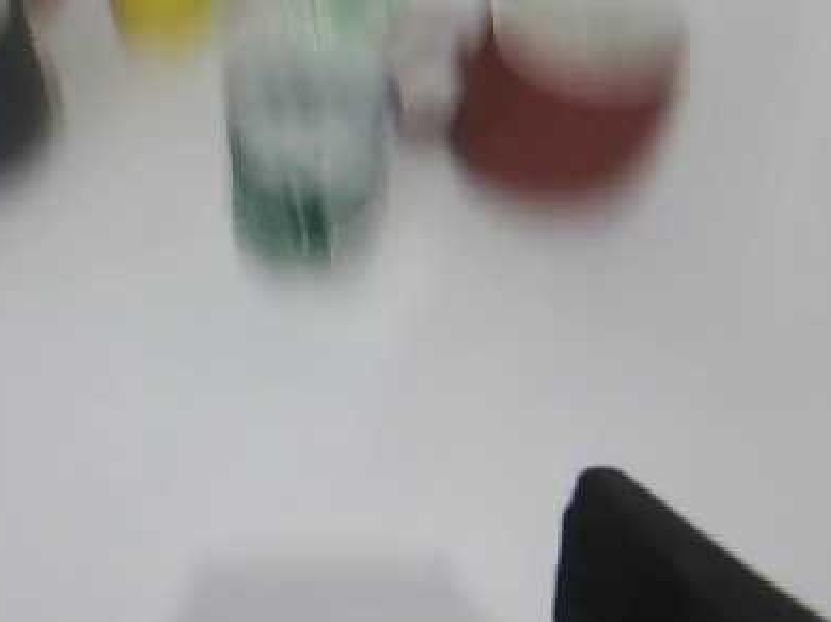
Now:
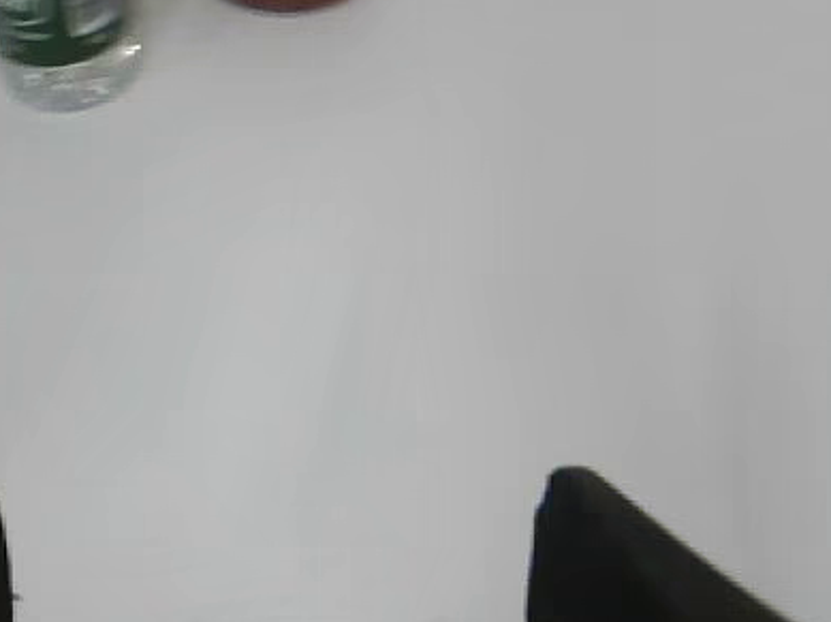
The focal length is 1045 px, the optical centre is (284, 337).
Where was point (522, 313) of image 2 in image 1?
hidden
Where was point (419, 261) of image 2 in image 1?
hidden
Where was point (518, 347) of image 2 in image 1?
out of view
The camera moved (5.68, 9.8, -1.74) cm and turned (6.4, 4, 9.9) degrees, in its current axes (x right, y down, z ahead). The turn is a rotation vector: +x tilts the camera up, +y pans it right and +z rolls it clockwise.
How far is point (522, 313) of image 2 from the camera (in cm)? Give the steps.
In image 1: hidden, so can't triangulate
Depth by eye ≈ 34.2 cm
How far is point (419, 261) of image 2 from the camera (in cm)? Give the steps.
In image 1: hidden, so can't triangulate
Depth by eye ≈ 35.7 cm
